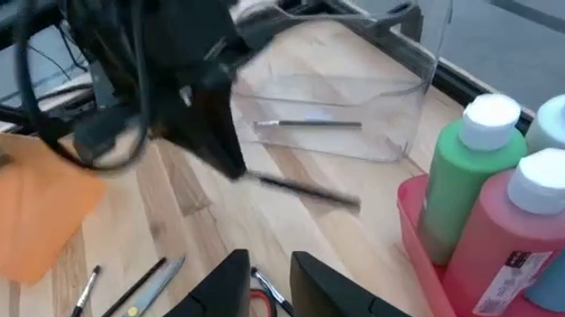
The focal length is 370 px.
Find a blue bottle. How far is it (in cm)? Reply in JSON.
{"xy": [562, 292], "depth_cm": 25.7}
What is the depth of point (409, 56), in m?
0.494
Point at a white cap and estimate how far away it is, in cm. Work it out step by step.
Position in the image: (548, 177)
Endpoints: (531, 212), (562, 150)
Span in pixels = √((562 - 531)² + (212 - 150)²) = 69 px
Physical span ≈ 3.4 cm
Distance from the camera = focal length · physical span / span in pixels = 370 · 3.4 / 69 = 18.2 cm
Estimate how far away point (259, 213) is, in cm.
41.8
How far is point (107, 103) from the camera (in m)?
0.603
